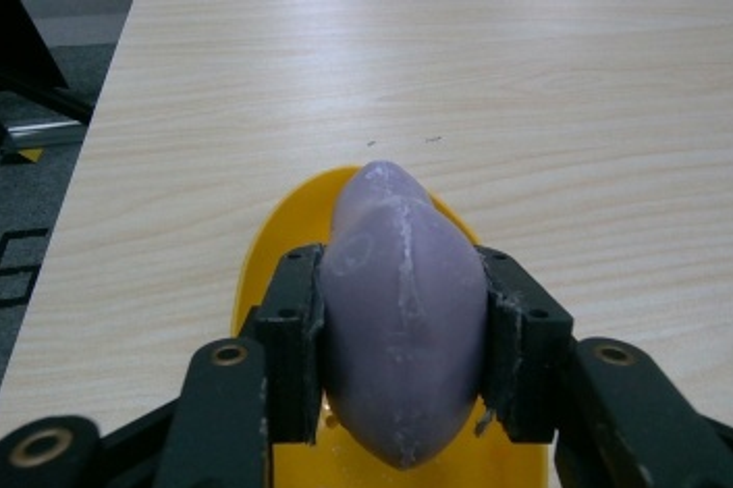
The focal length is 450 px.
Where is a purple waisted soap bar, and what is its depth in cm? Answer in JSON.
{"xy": [401, 266], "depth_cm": 7.5}
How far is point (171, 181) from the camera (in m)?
0.229
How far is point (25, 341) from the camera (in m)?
0.180
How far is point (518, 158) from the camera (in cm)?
23.5
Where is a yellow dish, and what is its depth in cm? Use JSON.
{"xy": [312, 476], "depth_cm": 14.9}
